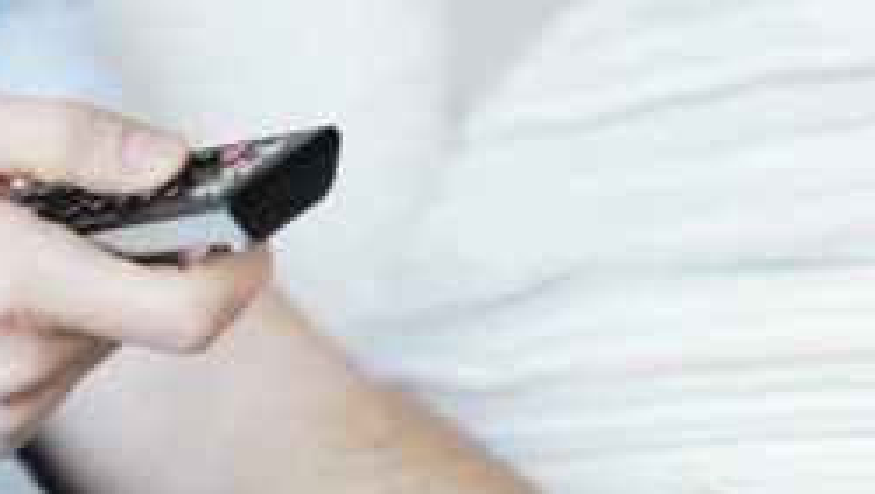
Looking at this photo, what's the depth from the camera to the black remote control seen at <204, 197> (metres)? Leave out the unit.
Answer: 0.978
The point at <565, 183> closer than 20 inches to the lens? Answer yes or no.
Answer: no
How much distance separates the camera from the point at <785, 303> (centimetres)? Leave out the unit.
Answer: 135.7
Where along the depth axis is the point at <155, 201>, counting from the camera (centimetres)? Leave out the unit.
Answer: 100.3
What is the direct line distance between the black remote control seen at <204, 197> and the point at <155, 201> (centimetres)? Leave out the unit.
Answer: 2.9
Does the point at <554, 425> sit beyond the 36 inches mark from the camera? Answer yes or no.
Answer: yes
